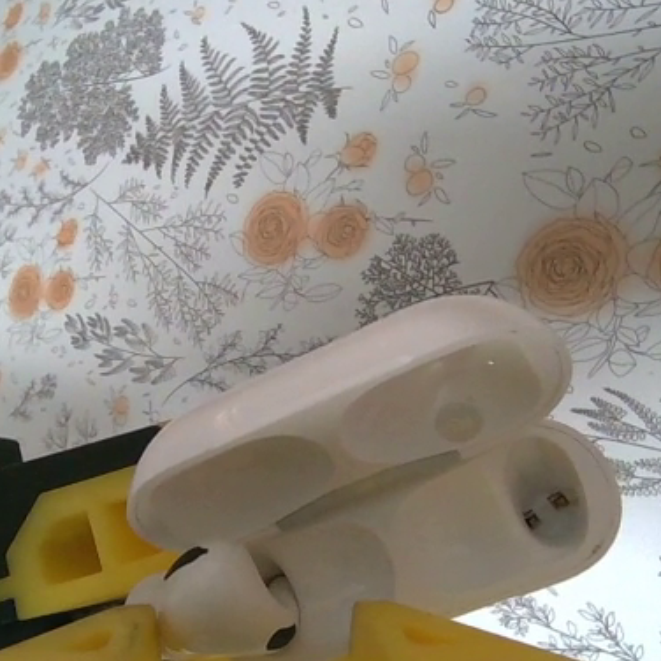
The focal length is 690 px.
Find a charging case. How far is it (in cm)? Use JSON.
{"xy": [375, 417], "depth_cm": 9.1}
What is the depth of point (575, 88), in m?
0.270
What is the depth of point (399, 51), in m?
0.323
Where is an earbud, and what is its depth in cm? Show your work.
Position in the image: (222, 605)
Opposite edges: (178, 562), (248, 655)
Apparent span = sqrt((248 - 178)^2 + (655 - 562)^2) = 116 px
Physical span ≈ 1.6 cm
Depth = focal length * physical span / apparent span = 690 * 1.6 / 116 = 9.5 cm
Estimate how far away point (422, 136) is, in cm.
30.9
